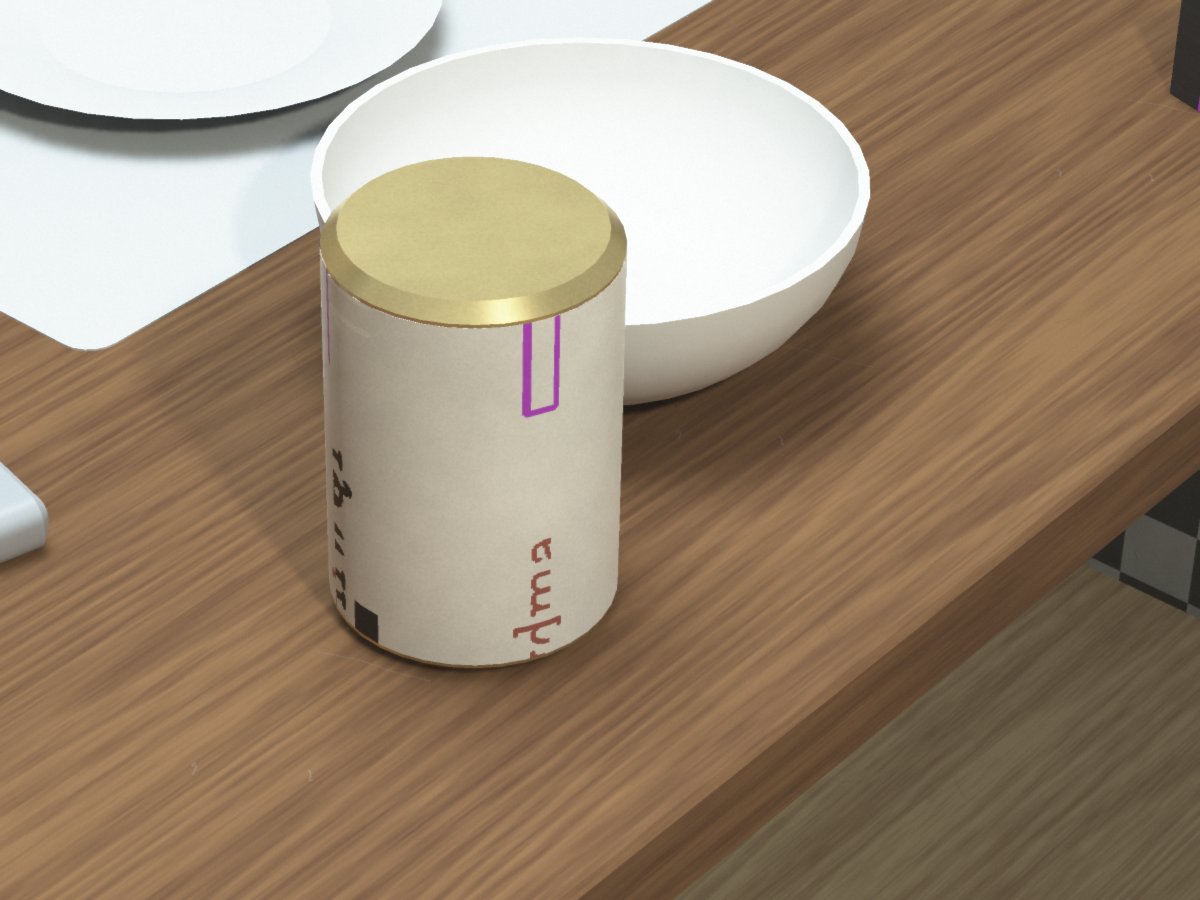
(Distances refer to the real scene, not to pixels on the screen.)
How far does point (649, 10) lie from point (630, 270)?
0.165m

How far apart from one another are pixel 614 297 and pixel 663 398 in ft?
0.394

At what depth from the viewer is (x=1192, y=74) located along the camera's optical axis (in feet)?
3.717

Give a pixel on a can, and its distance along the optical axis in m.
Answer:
[473, 410], 0.849 m

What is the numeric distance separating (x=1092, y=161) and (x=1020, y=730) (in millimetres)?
1217

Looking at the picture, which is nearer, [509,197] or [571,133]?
[509,197]

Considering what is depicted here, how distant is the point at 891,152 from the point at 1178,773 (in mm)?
1217

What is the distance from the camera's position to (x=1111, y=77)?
1.154 metres

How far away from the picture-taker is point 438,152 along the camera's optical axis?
1051mm

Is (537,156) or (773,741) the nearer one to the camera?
(773,741)

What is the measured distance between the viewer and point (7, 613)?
915 millimetres

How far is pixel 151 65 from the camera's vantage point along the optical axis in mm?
1138

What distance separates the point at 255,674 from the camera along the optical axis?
89.7cm

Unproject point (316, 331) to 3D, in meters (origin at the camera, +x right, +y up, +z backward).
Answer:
(-0.081, 0.034, -1.024)

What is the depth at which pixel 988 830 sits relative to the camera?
2.213 meters

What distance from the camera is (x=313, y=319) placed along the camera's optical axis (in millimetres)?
1029

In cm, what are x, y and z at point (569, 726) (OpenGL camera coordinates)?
(-0.7, -6.8, -88.3)
